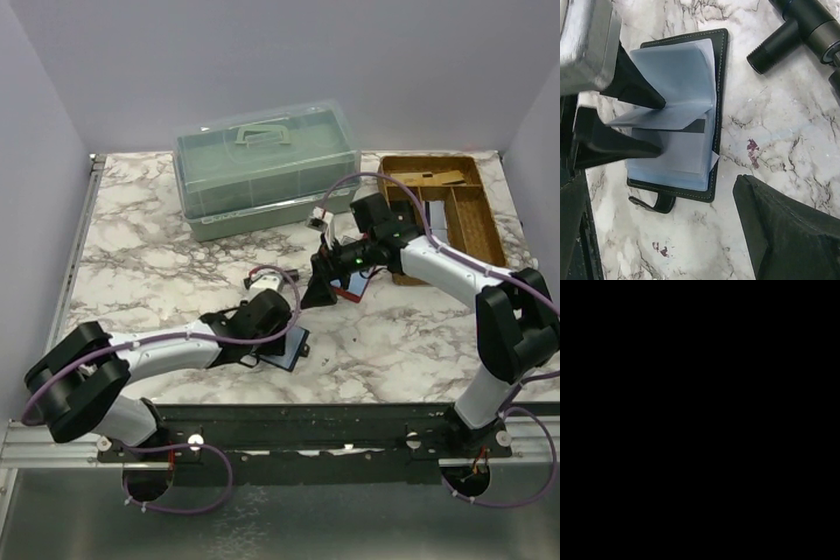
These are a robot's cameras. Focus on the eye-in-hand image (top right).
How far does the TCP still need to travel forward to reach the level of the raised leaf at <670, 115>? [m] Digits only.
0.108
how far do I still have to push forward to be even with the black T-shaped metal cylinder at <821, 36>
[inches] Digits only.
3.8
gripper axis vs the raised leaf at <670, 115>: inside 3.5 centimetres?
no
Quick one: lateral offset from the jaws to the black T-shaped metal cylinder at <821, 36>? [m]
0.107 to the right
